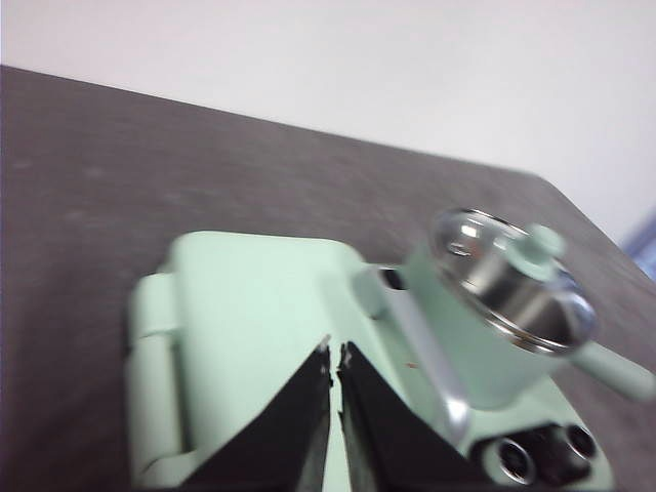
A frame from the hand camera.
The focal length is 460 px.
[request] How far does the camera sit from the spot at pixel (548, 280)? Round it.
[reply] 37 cm
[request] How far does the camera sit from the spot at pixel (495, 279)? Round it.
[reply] 36 cm
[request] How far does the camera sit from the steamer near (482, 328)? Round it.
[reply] 34 cm
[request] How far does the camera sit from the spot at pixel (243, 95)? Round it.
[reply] 70 cm
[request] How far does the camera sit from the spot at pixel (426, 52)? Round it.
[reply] 77 cm
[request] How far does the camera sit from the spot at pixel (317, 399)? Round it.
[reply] 9 cm
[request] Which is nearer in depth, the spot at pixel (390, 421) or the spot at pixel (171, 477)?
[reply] the spot at pixel (390, 421)
